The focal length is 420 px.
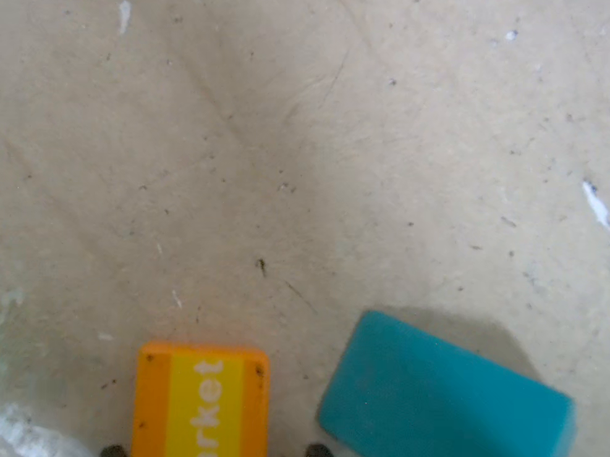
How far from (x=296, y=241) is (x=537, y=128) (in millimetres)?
71

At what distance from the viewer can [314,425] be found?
4.08 inches

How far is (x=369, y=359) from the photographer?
0.104m

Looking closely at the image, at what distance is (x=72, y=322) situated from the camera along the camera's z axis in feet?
0.301

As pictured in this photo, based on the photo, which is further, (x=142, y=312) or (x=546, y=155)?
(x=546, y=155)

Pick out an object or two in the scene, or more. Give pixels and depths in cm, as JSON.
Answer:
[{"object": "orange block", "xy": [201, 411], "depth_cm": 8.0}]

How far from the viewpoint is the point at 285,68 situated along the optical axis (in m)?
0.113

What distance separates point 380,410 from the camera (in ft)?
0.324

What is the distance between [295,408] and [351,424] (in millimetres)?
13

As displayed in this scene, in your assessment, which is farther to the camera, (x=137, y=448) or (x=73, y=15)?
(x=73, y=15)

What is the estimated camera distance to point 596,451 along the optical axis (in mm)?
119

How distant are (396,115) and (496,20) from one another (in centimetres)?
3.9

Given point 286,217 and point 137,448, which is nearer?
point 137,448

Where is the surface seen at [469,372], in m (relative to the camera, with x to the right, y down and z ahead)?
(0.032, 0.028, 0.096)

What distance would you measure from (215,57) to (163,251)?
5.0 centimetres

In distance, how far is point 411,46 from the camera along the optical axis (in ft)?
0.401

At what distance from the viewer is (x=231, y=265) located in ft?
0.338

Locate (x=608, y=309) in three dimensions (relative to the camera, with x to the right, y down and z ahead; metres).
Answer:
(0.074, 0.019, 0.126)
